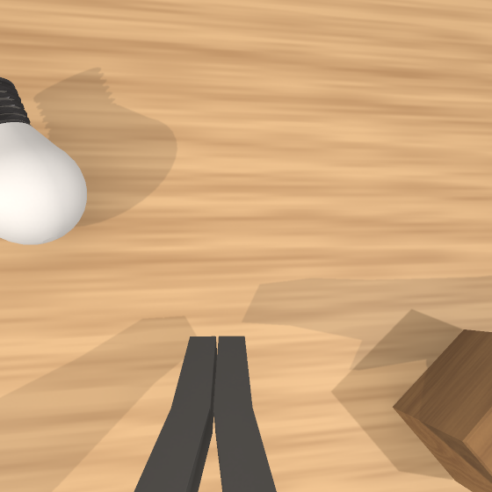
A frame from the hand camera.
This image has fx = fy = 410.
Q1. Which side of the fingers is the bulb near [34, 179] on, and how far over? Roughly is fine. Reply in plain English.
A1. Something like 5 cm to the left.

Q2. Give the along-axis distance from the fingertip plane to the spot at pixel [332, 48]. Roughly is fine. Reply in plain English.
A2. Close to 10 cm.

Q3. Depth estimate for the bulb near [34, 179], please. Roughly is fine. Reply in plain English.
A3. Close to 12 cm.

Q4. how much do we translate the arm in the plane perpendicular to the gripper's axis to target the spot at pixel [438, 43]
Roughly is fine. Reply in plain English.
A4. I'd say 10 cm to the right and 8 cm up.

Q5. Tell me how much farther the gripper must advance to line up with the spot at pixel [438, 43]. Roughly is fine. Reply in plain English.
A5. Close to 12 cm.

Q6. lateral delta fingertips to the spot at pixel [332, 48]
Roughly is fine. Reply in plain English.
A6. About 5 cm to the right, I think.

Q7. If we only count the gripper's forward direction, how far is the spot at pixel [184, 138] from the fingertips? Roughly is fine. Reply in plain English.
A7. 7 cm more.

